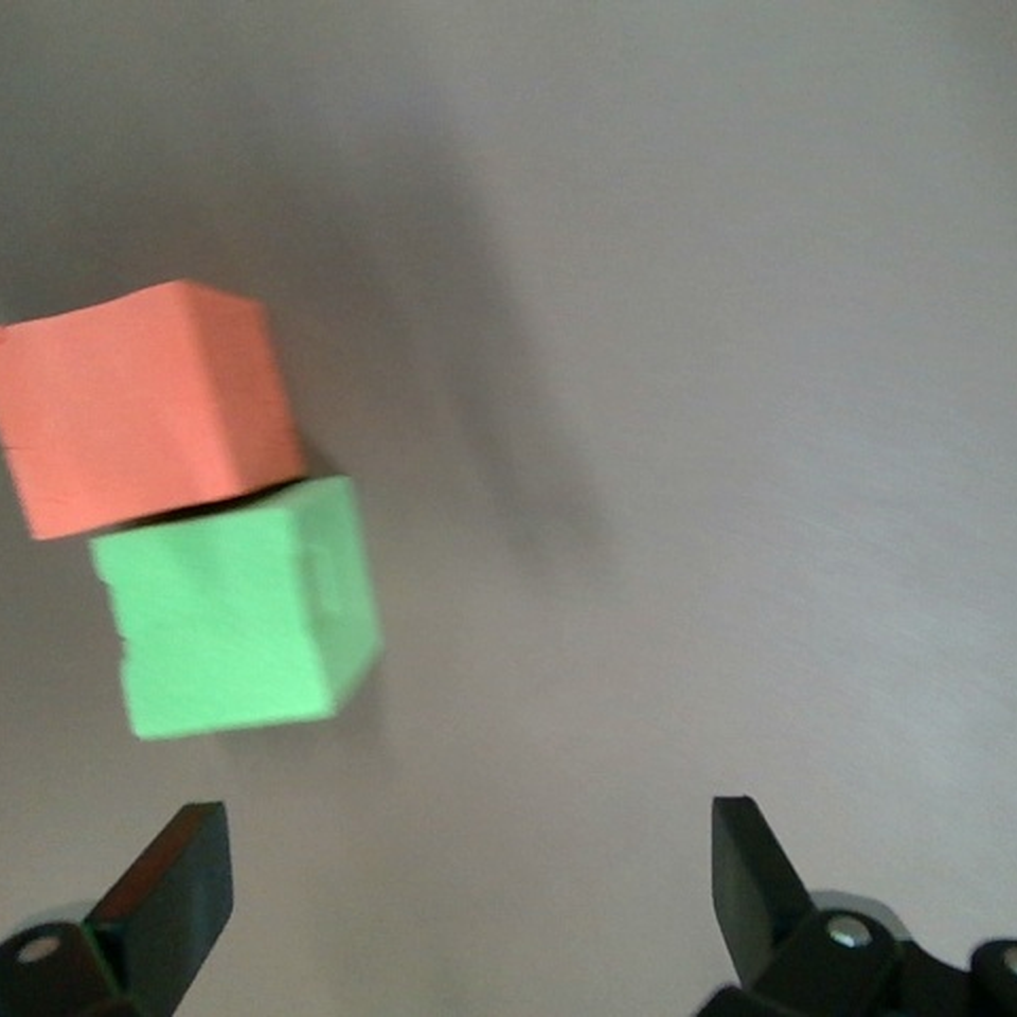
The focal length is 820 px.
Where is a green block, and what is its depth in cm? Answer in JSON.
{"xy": [240, 604], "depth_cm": 22.0}
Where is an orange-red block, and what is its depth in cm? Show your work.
Location: (136, 407)
Endpoints: (0, 442), (279, 369)
Apparent size = √((279 − 0)² + (442 − 369)²) = 288 px
Physical size ≈ 8.3 cm
Depth = focal length × physical size ÷ apparent size = 820 × 8.3 ÷ 288 = 23.6 cm
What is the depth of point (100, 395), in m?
0.22
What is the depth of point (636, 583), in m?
0.27
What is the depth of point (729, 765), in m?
0.28
